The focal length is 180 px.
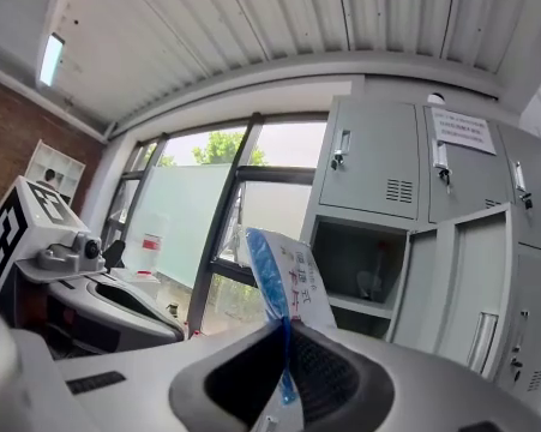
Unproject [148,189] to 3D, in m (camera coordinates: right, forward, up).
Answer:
(-1.677, 2.278, 0.386)

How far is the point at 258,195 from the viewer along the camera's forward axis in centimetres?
155.3

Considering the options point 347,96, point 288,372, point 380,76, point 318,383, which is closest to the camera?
point 318,383

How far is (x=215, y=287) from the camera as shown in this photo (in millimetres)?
1476

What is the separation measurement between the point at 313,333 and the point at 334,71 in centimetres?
169.9

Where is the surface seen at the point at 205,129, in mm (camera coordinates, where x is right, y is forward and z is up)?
(-809, 2113, 1075)

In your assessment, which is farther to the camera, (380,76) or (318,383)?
(380,76)

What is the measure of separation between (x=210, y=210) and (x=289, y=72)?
1395 millimetres

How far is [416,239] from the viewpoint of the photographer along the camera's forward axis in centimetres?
34.1

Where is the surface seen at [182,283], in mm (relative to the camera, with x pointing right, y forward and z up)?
(-839, 1580, -625)

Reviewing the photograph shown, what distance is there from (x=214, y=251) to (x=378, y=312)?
130.1 centimetres

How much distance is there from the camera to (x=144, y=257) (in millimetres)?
1109

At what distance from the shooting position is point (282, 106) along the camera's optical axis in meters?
1.584

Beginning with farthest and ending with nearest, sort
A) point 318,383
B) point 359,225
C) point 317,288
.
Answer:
point 359,225
point 317,288
point 318,383

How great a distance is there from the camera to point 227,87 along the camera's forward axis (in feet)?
5.333

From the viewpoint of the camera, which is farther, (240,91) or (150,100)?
(150,100)

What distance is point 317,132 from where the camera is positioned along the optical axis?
1.495 metres

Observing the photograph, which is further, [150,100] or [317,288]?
[150,100]

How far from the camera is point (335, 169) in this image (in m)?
0.473

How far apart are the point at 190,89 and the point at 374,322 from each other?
2.637 meters

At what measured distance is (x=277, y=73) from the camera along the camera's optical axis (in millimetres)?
1363

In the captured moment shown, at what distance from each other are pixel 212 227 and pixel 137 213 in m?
0.584

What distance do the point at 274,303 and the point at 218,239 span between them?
144.6 centimetres
